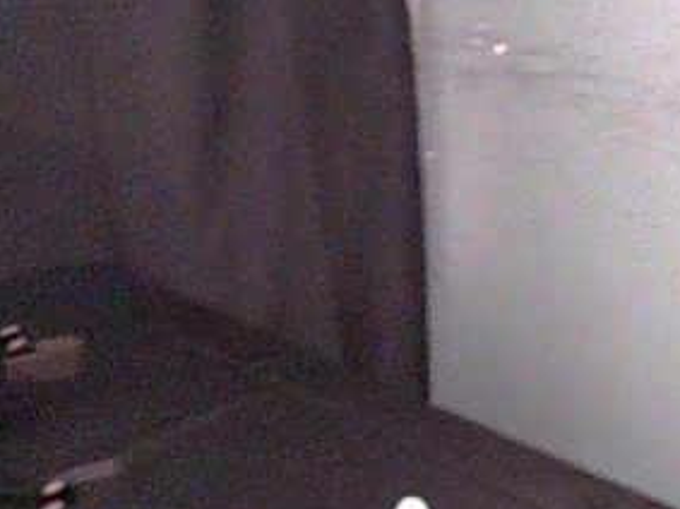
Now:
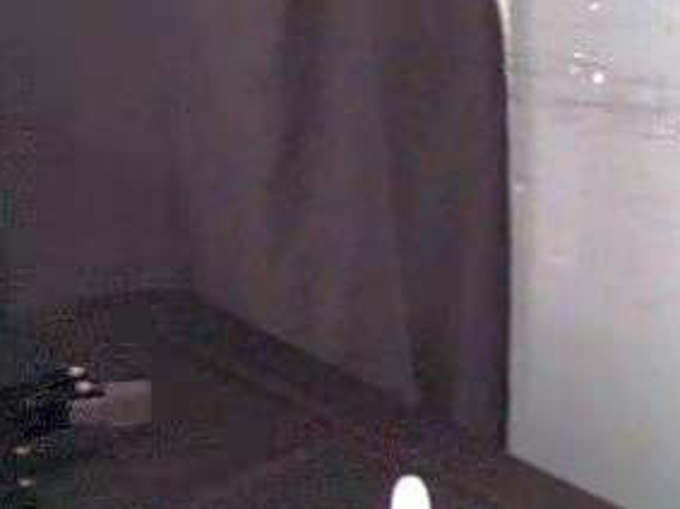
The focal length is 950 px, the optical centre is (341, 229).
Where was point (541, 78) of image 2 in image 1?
[446, 50]
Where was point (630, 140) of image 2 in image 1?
[530, 106]
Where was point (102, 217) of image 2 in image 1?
[30, 194]
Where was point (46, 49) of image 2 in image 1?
out of view
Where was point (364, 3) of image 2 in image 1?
out of view
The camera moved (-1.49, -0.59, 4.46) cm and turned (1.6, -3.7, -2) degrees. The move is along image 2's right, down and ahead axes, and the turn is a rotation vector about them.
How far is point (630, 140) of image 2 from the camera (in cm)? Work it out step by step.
Match in image 1: (530, 106)
Lens distortion: small
Corrected for the turn = (530, 106) rotated by (-1.6, 3.7, 2) degrees = (598, 139)
Shift in x = 598 - 630 = -32 px
Pixels from centre = 598 - 341 = 257 px
Depth = (focal length · move right - pixels from centre · move ahead) / shift = (950 · (-1.49) - 257 · 4.46) / (-32) = (-1415.5 - 1146.22) / (-32) = -2561.72 / (-32) = 80.1 cm
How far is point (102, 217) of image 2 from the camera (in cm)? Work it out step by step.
Match in image 1: (30, 194)
Lens distortion: small
Corrected for the turn = (30, 194) rotated by (-1.6, 3.7, 2) degrees = (98, 211)
Shift in y = 211 - 217 = -6 px, too small to triangulate
Estimated depth ≈ 83.7 cm
